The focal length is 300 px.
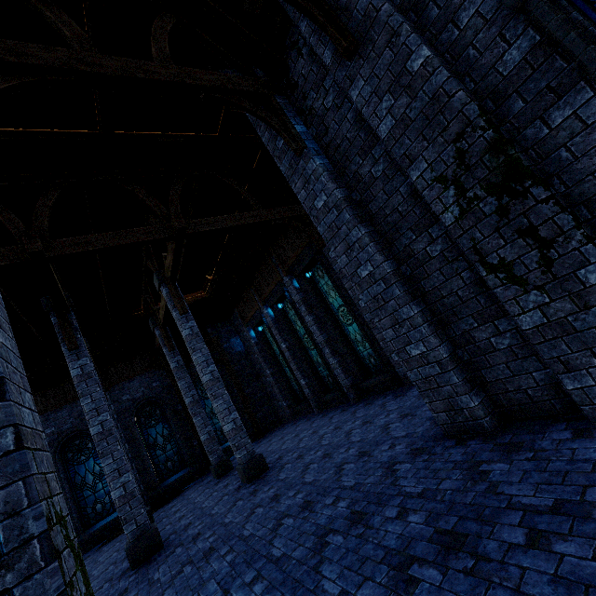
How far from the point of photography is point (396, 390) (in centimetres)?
972

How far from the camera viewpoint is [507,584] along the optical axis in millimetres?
2119

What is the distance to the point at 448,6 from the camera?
10.9 feet

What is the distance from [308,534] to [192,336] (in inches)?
272

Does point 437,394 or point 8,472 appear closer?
point 8,472

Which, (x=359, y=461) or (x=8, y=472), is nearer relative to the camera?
(x=8, y=472)

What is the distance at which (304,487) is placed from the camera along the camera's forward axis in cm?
595

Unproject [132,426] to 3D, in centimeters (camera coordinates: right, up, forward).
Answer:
(-782, -610, 1409)

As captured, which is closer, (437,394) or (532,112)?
(532,112)

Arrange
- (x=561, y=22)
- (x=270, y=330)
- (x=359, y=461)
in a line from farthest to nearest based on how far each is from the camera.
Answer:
(x=270, y=330)
(x=359, y=461)
(x=561, y=22)

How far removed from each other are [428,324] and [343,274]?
5630 mm

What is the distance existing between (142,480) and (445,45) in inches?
690

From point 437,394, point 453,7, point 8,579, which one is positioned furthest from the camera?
point 437,394

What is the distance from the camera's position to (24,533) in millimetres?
1893

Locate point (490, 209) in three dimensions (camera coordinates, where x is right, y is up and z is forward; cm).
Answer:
(215, 98, 333)

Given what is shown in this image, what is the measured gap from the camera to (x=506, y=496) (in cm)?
290

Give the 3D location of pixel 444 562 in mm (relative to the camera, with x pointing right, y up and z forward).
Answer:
(1261, -2278, 2562)

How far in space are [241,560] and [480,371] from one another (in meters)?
4.56

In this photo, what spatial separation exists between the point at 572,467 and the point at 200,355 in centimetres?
885

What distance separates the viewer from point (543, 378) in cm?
366

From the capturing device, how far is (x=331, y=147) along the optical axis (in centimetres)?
513

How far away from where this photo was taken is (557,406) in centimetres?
363

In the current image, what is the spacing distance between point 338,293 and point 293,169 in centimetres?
570
